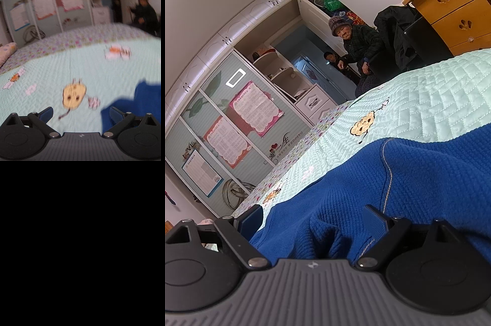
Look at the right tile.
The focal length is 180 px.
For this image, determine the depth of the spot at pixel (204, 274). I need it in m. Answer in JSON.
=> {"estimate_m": 0.04}
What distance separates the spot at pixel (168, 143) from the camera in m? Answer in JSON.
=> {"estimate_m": 2.14}
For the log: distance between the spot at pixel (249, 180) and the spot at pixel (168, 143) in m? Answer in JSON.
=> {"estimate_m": 1.51}
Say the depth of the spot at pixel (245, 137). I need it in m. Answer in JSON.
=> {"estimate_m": 2.30}
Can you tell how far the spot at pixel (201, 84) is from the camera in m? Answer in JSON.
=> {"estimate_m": 2.02}
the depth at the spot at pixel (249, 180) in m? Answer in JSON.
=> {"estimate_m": 2.39}
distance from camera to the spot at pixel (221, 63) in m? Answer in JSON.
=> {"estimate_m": 2.02}
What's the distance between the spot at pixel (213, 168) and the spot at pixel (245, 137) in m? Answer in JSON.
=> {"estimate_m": 0.68}
